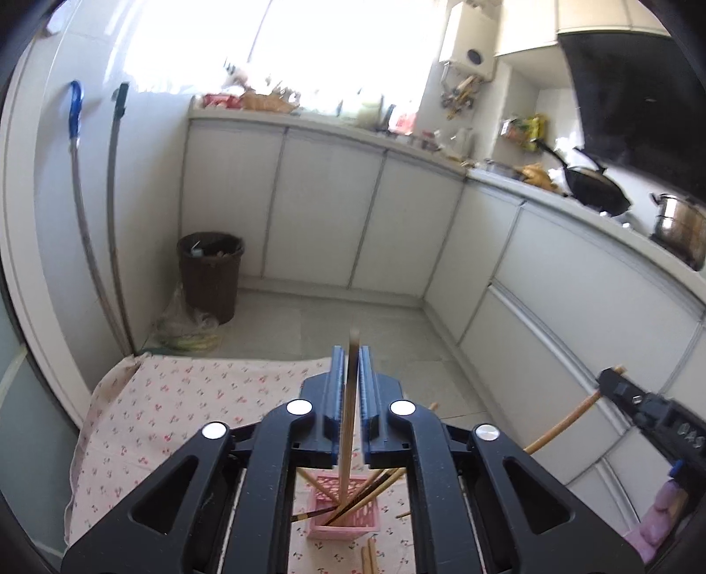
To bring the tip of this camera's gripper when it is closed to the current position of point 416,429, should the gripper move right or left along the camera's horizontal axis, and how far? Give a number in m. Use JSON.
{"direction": "right", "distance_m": 0.018}

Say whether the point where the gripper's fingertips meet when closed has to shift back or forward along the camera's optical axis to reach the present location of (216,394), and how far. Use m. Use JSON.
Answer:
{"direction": "forward", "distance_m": 0.289}

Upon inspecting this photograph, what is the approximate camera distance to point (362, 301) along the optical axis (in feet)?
4.461

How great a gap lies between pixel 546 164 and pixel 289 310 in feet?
5.254

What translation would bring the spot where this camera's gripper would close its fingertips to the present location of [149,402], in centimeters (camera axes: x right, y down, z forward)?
(-36.0, 16.7, 22.1)

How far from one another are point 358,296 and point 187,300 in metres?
0.790

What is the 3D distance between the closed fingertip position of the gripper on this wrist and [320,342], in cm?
93.8

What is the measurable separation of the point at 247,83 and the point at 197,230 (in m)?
0.927

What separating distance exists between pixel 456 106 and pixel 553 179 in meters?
0.765

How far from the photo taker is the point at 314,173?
0.994 meters

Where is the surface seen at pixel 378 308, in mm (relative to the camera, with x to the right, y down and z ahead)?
(130, 100, 1368)

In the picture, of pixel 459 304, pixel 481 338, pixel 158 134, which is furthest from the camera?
pixel 459 304

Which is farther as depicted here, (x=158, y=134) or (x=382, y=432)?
(x=158, y=134)

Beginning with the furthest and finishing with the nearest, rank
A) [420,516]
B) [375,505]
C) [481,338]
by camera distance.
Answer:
[481,338], [375,505], [420,516]

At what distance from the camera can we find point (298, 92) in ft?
4.153

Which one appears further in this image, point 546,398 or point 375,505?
point 546,398

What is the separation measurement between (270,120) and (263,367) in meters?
0.860

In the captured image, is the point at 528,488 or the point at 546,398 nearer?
the point at 528,488

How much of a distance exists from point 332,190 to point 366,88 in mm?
644

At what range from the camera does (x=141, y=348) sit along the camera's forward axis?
701mm

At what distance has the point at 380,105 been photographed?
123.1cm

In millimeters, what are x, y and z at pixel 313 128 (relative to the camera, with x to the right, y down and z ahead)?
(-149, -604, 894)

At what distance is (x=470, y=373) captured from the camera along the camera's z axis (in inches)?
39.98

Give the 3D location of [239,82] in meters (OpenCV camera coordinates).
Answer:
(-0.633, -1.146, 1.097)

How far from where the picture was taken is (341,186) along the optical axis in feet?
3.423

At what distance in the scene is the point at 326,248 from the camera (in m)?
1.169

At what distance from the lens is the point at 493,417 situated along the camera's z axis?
2.769 ft
